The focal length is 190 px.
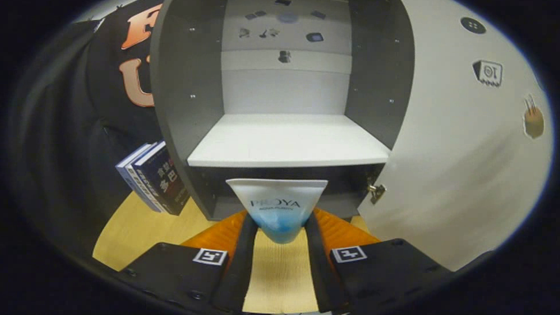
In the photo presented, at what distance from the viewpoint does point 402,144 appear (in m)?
0.287

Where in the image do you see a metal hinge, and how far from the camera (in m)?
[376,192], 0.383 m

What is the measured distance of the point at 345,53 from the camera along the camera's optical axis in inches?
17.33

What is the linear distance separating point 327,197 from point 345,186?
8.4cm

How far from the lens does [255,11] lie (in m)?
0.367

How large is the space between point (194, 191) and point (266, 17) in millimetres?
538

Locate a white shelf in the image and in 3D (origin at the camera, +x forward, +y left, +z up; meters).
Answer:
(286, 143), at (0.371, -0.013, 0.032)

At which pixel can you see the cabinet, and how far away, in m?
[183,105], 0.276 m

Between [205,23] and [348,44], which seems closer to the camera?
[205,23]

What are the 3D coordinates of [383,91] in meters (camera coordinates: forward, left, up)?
(0.329, -0.218, 0.156)

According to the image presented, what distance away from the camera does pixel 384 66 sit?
30.3 centimetres

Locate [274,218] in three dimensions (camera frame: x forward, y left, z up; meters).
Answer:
(0.118, 0.003, -0.046)

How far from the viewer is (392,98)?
11.93 inches

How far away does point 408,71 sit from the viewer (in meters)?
0.233

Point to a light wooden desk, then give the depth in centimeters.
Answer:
(137, 225), 46.4 centimeters

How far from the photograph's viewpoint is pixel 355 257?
7.0 cm

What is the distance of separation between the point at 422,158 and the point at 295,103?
386 millimetres

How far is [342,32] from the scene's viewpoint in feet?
1.329

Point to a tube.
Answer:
[278, 208]

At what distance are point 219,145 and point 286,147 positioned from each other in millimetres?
128

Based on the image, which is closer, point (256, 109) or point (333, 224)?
point (333, 224)
